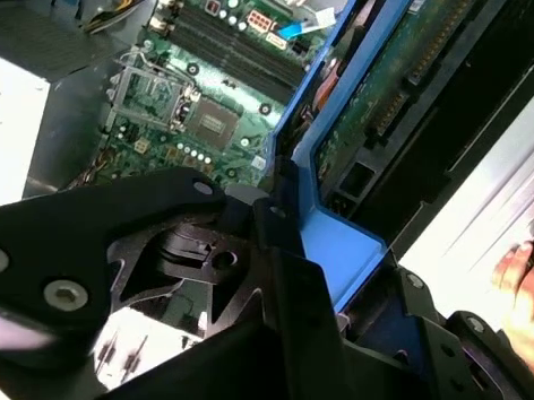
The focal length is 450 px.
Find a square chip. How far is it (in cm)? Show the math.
Pixel: (214, 123)
Endpoints: (193, 112), (232, 135)
Span in the image = √((232 − 193)² + (135 − 112)²) = 45 px
Real span ≈ 4.2 cm
Depth = focal length × real span / span in the image = 450 × 4.2 / 45 = 42.0 cm
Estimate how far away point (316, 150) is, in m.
0.156
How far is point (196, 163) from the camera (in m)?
0.451
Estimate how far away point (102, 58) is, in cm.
35.4
